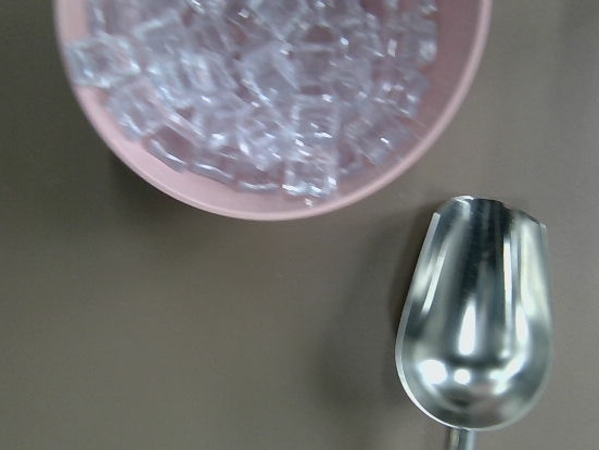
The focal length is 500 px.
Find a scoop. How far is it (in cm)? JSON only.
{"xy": [474, 350], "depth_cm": 33.0}
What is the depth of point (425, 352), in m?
0.325
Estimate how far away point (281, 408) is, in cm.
37.3
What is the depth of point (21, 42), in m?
0.331
